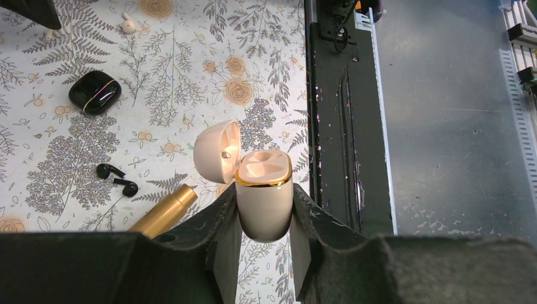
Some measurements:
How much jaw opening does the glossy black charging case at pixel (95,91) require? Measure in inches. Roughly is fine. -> 2 inches.
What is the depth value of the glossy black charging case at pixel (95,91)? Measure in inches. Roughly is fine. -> 13 inches.
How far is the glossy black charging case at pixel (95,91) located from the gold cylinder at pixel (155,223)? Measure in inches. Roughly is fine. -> 7 inches.
